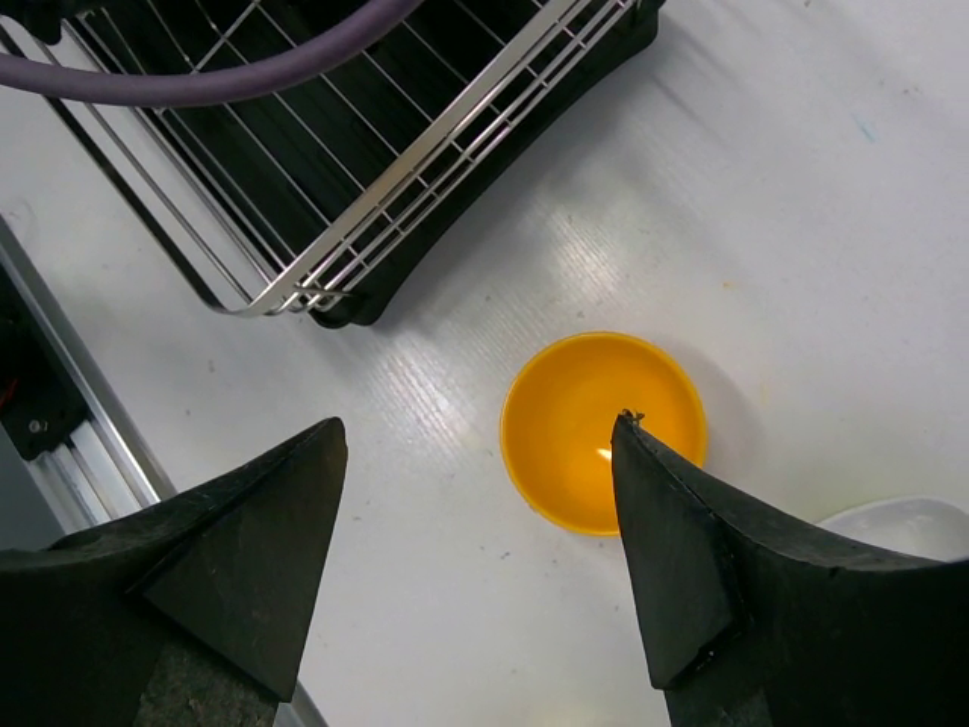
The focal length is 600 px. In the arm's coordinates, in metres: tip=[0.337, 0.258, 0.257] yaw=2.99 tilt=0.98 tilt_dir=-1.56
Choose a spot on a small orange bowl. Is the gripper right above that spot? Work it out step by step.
Small orange bowl: at (570, 393)
Going straight down, the gripper lands at: (580, 420)
Error right in the image ≈ -0.005 m
Error up in the image ≈ 0.017 m
Image right, in the arm's axes = (cos(yaw), sin(yaw)) = (cos(2.99), sin(2.99)) = (-0.989, 0.151)
Image up, in the arm's axes = (-sin(yaw), cos(yaw)) = (-0.151, -0.989)
Move = error right × image right + error up × image up = -0.005 × (-0.989, 0.151) + 0.017 × (-0.151, -0.989) = (0.002, -0.018) m
New position = tip + move = (0.337, 0.258) + (0.002, -0.018) = (0.339, 0.240) m
Distance to move = √(0.002² + (-0.018)²) = 0.018 m
Lined up (within 0.02 m)? 0.018 < 0.02, so yes
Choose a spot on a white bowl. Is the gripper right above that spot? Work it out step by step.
White bowl: at (913, 526)
Going straight down, the gripper lands at: (580, 420)
Error right in the image ≈ 0.180 m
Error up in the image ≈ -0.057 m
Image right, in the arm's axes = (cos(yaw), sin(yaw)) = (cos(2.99), sin(2.99)) = (-0.989, 0.151)
Image up, in the arm's axes = (-sin(yaw), cos(yaw)) = (-0.151, -0.989)
Move = error right × image right + error up × image up = 0.180 × (-0.989, 0.151) + (-0.057) × (-0.151, -0.989) = (-0.169, 0.084) m
New position = tip + move = (0.337, 0.258) + (-0.169, 0.084) = (0.168, 0.342) m
Distance to move = √((-0.169)² + 0.084²) = 0.189 m
Lined up (within 0.02 m)? 0.189 ≥ 0.02, so no
